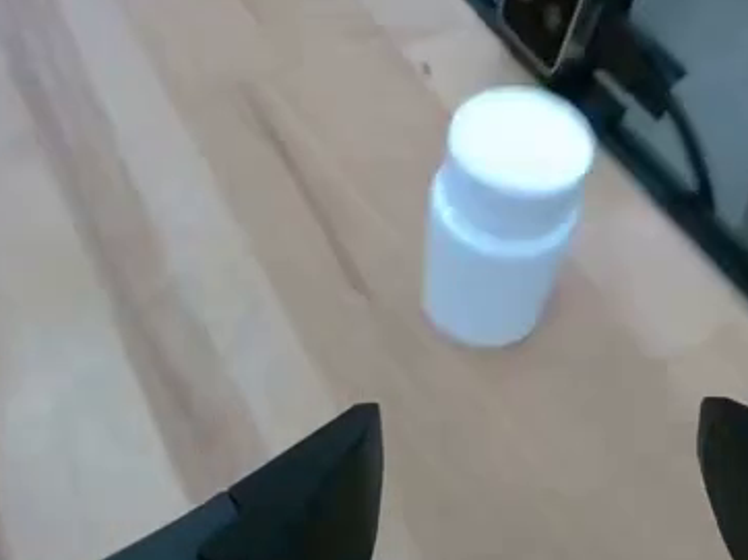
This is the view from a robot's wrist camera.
The up/down move of the end effector in its own frame that lines it up with the white cap is 0.037 m up.
Going by the hand-eye camera, the hand must shift toward the bottle up.
From the viewpoint of this photo, the white cap is 0.157 m away.
Looking through the camera, the bottle is about 0.150 m away.
For the fingers to line up with the bottle, the hand should shift 0.003 m left.
